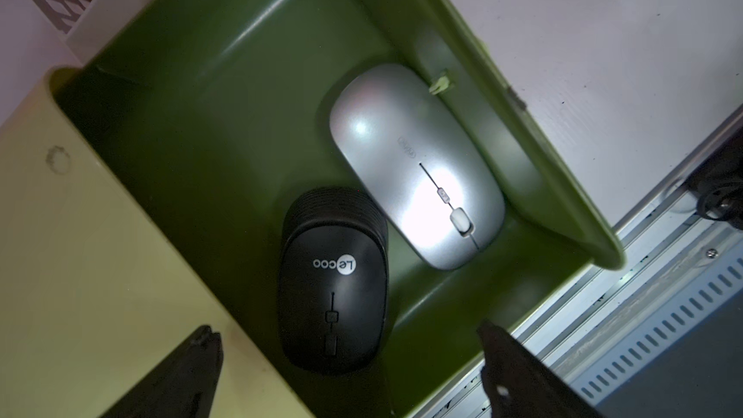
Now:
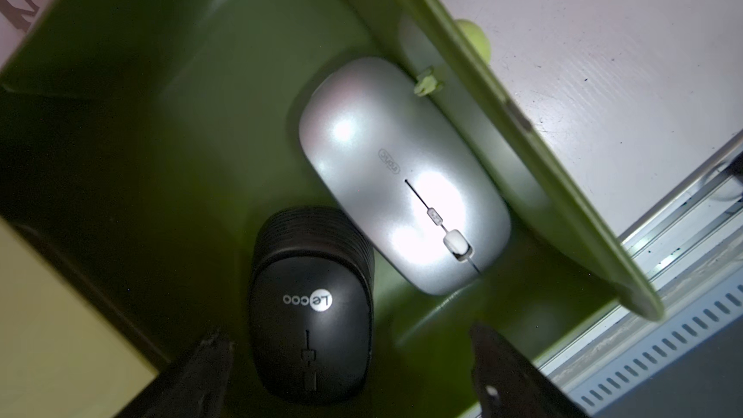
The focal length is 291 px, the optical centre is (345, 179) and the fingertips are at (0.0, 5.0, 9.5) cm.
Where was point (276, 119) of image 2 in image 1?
[307, 114]
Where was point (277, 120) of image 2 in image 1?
[307, 114]
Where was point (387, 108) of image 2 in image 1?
[405, 105]
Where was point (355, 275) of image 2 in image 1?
[376, 244]
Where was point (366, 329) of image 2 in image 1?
[382, 295]
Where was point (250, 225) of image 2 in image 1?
[279, 205]
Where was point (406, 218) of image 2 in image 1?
[418, 198]
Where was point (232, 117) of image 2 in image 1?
[267, 112]
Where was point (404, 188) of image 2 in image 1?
[418, 170]
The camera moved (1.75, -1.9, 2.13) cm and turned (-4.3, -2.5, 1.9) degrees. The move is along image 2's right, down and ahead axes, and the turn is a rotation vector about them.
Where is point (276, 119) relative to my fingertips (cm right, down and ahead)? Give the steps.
Same point in image 1: (307, 114)
Lens distortion: small
Corrected for the turn = (307, 114) rotated by (4.3, 2.5, -1.9) degrees = (317, 92)
Parallax in x = 317 - 276 = 41 px
Pixels from centre = 317 - 345 = -28 px
Depth = (focal length · move right - pixels from centre · move ahead) / parallax = (291 · 1.75 - (-28) · 2.13) / 41 = (509.25 - (-59.64)) / 41 = 568.89 / 41 = 13.9 cm
Right of the camera ≈ -3.3 cm
Down from the camera ≈ -2.7 cm
Offset = (right, down, depth) - fingertips = (-3.3, -2.7, 13.9) - (0.0, 5.0, 9.5) = (-3.3, -7.7, 4.4) cm
Between the fingers? no
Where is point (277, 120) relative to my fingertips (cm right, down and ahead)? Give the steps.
Same point in image 1: (307, 114)
Lens distortion: small
Corrected for the turn = (307, 114) rotated by (4.3, 2.5, -1.9) degrees = (317, 92)
Parallax in x = 317 - 277 = 40 px
Pixels from centre = 317 - 345 = -28 px
Depth = (focal length · move right - pixels from centre · move ahead) / parallax = (291 · 1.75 - (-28) · 2.13) / 40 = (509.25 - (-59.64)) / 40 = 568.89 / 40 = 14.2 cm
Right of the camera ≈ -3.3 cm
Down from the camera ≈ -2.7 cm
Offset = (right, down, depth) - fingertips = (-3.3, -2.7, 14.2) - (0.0, 5.0, 9.5) = (-3.3, -7.7, 4.7) cm
Between the fingers? no
